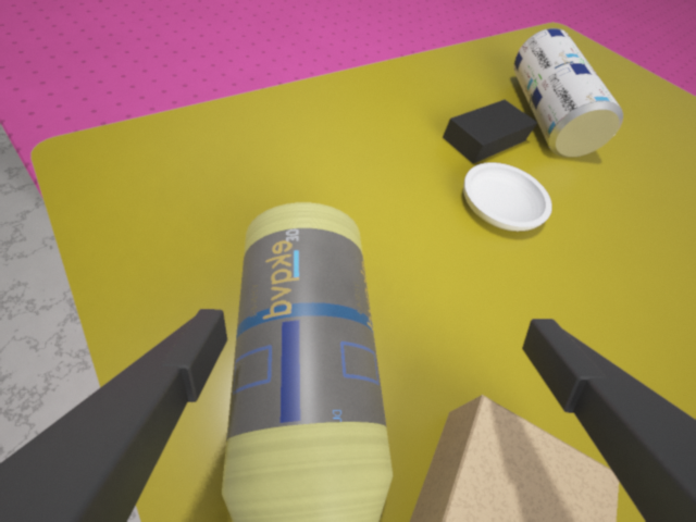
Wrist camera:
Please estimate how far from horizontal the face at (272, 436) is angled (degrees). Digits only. 22
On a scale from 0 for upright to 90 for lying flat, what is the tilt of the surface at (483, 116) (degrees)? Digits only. 90
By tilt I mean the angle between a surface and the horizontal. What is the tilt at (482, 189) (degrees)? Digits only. 0
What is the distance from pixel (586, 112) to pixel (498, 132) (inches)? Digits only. 2.6
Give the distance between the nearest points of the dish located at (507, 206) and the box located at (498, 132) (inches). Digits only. 0.5
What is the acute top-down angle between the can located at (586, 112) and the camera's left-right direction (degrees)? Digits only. 88
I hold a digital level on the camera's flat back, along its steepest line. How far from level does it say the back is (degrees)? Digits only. 35
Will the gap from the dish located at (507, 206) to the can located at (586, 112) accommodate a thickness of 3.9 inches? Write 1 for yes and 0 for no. 0
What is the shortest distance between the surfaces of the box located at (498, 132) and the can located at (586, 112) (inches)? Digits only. 0.3
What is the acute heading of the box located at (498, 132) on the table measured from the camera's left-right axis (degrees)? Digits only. 34
